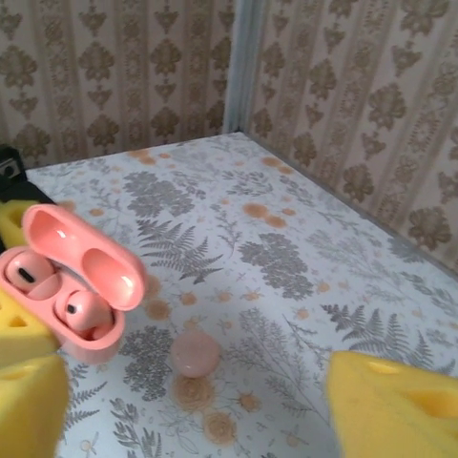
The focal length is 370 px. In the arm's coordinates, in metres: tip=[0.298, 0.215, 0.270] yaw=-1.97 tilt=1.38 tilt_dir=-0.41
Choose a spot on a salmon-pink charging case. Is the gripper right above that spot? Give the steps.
Salmon-pink charging case: pixel (55, 233)
Spot straight below the gripper: below the image
Error right in the image: about -0.056 m
Error up in the image: about 0.070 m
Image right, in the arm's axes = (cos(yaw), sin(yaw)) = (cos(-1.97), sin(-1.97)) = (-0.389, -0.921)
Image up, in the arm's axes = (-sin(yaw), cos(yaw)) = (0.921, -0.389)
Move = error right * image right + error up * image up = -0.056 * (-0.389, -0.921) + 0.070 * (0.921, -0.389) = (0.086, 0.024) m
Goal = tip + move = (0.298, 0.215) + (0.086, 0.024) = (0.384, 0.239) m
Length of the move = sqrt(0.086^2 + 0.024^2) = 0.089 m
Lined up (within 0.02 m)? 0.089 >= 0.02, so no
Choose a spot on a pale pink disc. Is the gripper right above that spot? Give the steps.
Pale pink disc: pixel (196, 352)
Spot straight below the gripper: below the image
Error right in the image: about 0.019 m
Error up in the image: about 0.171 m
Image right, in the arm's axes = (cos(yaw), sin(yaw)) = (cos(-1.97), sin(-1.97)) = (-0.389, -0.921)
Image up, in the arm's axes = (-sin(yaw), cos(yaw)) = (0.921, -0.389)
Move = error right * image right + error up * image up = 0.019 * (-0.389, -0.921) + 0.171 * (0.921, -0.389) = (0.150, -0.084) m
Goal = tip + move = (0.298, 0.215) + (0.150, -0.084) = (0.448, 0.131) m
Length of the move = sqrt(0.150^2 + (-0.084)^2) = 0.172 m
Lined up (within 0.02 m)? 0.172 >= 0.02, so no
